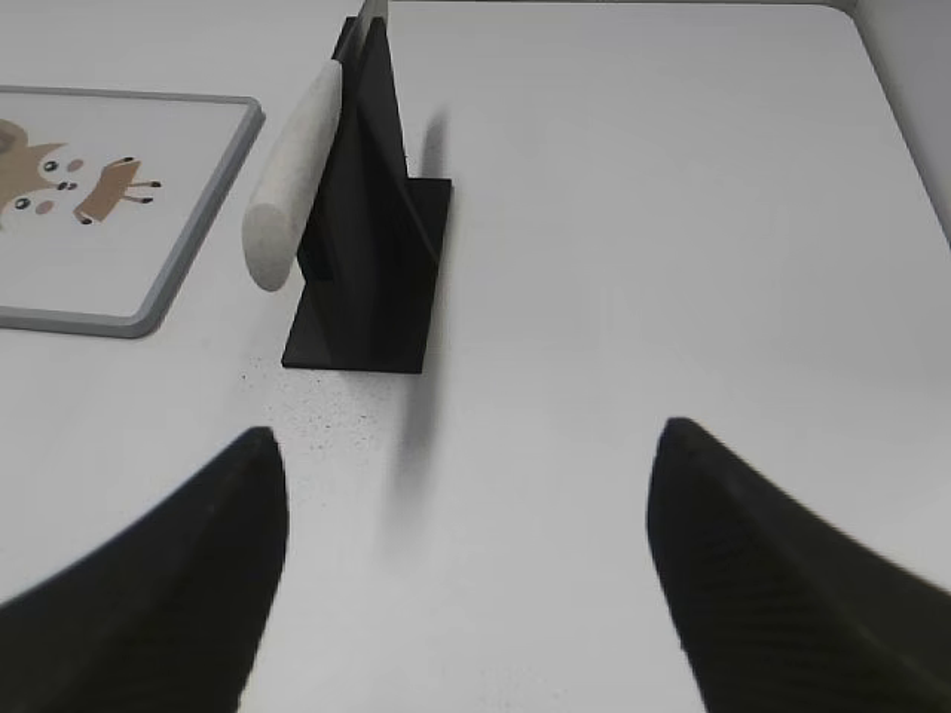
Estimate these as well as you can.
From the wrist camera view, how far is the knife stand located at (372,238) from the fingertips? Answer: 28.7 cm.
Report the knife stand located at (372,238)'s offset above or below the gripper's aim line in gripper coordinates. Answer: Down by 4.4 cm.
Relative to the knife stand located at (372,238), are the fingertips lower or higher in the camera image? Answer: Lower.
